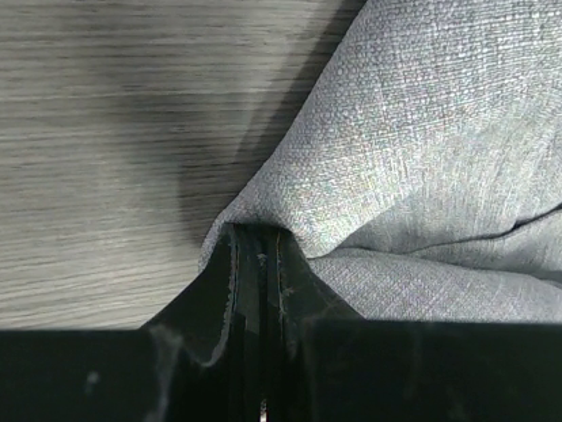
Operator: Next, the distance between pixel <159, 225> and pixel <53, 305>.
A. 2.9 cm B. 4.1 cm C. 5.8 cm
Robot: B
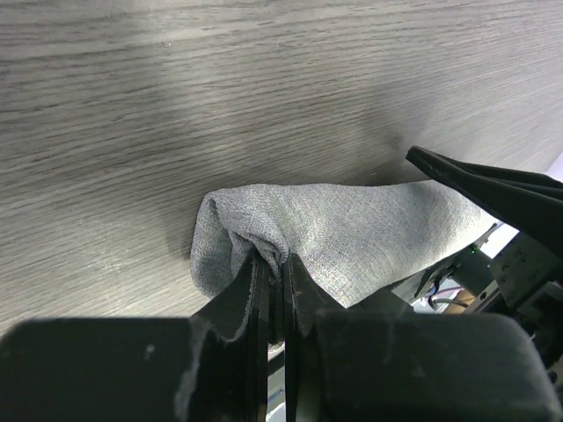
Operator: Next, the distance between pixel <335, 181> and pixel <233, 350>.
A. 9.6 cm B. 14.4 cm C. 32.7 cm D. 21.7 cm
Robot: B
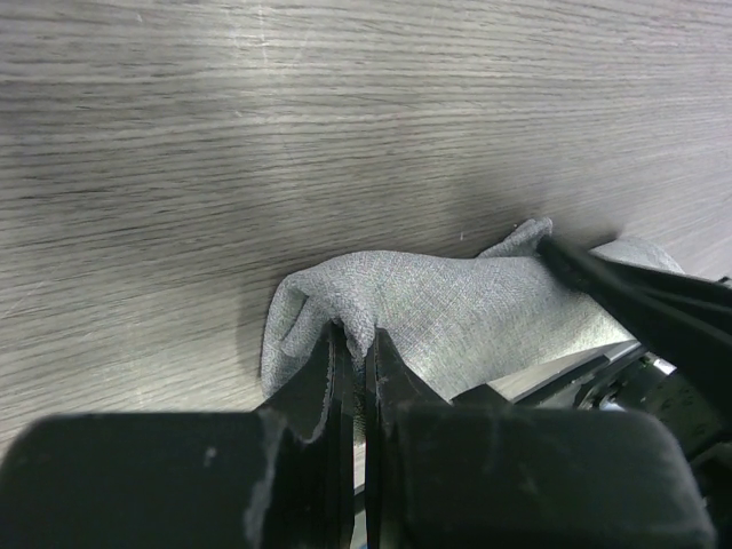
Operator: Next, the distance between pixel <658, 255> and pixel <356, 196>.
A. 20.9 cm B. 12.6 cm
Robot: A
